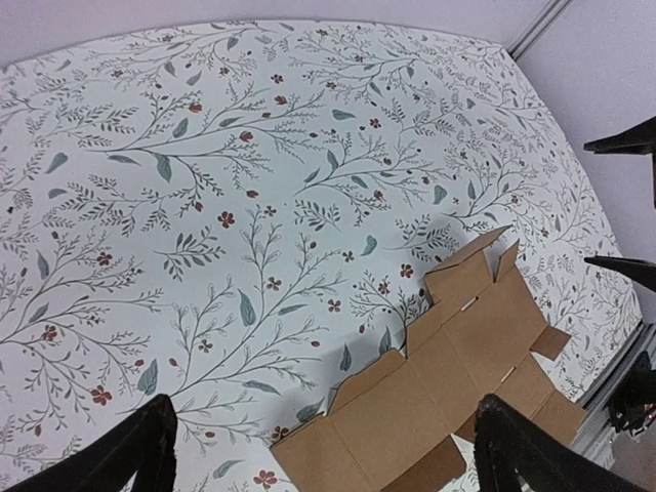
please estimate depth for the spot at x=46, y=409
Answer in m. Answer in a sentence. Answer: Measured from the camera, the spot at x=46, y=409 is 0.220 metres away.
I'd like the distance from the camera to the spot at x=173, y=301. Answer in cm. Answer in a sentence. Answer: The estimated depth of the spot at x=173, y=301 from the camera is 29.4 centimetres.
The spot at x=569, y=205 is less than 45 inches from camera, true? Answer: yes
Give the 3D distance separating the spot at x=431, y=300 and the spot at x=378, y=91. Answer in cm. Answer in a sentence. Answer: Taking depth into account, the spot at x=431, y=300 and the spot at x=378, y=91 are 30.0 centimetres apart.
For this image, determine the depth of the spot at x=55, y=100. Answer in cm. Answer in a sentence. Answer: The distance between the lens and the spot at x=55, y=100 is 32.1 centimetres.
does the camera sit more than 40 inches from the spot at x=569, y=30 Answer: no
